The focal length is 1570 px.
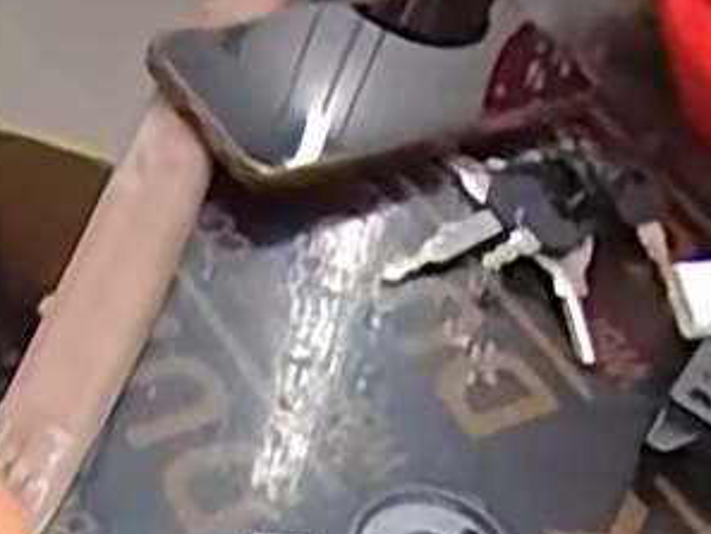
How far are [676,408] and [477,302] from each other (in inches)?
3.00

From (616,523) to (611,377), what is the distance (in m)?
0.06

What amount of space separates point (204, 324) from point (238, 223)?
0.174ft

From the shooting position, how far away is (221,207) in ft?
1.72

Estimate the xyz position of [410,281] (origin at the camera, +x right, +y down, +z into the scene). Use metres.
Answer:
(0.018, 0.005, 0.516)

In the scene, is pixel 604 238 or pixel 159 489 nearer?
pixel 159 489

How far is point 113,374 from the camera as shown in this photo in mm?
468

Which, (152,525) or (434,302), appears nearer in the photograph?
(152,525)

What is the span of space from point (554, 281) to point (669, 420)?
0.07 meters

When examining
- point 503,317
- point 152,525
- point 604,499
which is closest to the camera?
point 152,525

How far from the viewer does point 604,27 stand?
677 mm

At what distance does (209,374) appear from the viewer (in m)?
0.47

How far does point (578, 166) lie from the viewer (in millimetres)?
537

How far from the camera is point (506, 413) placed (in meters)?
0.49

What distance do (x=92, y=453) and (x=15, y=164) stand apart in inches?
15.09

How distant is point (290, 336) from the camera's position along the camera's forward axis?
49.1 centimetres

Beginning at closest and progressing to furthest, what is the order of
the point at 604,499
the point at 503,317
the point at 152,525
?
the point at 152,525 → the point at 604,499 → the point at 503,317

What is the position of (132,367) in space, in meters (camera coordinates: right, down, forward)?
(-0.067, 0.030, 0.473)

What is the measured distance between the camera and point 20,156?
2.610 ft

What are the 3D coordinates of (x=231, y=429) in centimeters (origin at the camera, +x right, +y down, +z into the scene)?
(-3.6, 4.8, 45.7)

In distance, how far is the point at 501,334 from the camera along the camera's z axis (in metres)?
0.52

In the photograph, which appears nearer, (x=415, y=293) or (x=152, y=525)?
(x=152, y=525)

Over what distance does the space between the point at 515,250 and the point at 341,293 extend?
0.06 m
